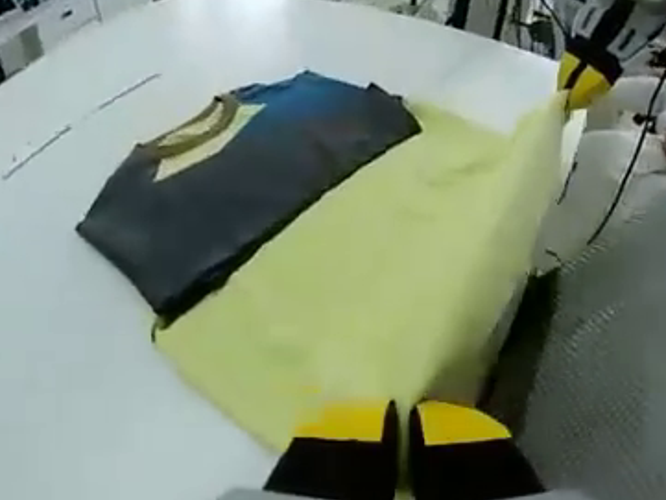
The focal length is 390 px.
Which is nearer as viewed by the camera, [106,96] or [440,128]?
[440,128]

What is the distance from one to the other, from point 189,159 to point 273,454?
27.8cm

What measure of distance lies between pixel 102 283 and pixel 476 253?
0.269m

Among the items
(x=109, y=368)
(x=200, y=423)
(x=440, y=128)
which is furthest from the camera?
(x=440, y=128)

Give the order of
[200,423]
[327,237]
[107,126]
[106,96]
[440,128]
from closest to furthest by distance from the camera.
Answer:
[200,423], [327,237], [440,128], [107,126], [106,96]

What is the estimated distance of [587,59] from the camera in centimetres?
26.4

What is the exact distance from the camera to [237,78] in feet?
1.577

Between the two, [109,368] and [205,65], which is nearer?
[109,368]

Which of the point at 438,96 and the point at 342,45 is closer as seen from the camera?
the point at 438,96

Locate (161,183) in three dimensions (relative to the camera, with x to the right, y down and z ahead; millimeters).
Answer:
(-160, -59, 331)

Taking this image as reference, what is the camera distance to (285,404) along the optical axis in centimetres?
20.7

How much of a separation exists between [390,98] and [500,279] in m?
0.326

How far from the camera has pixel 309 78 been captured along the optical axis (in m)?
0.459

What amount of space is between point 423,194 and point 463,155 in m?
0.075

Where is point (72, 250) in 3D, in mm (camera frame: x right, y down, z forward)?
(-233, 2, 290)

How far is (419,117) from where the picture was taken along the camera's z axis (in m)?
0.398

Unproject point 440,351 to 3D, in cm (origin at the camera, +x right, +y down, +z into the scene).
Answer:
(3.6, 3.5, 12.8)

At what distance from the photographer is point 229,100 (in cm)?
43.0

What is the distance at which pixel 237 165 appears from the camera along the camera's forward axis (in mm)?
346

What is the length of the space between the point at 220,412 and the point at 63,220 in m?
0.258

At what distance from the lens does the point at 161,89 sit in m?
0.480

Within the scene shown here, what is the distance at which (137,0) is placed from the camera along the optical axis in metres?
1.893

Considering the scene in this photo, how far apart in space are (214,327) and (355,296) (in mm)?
94
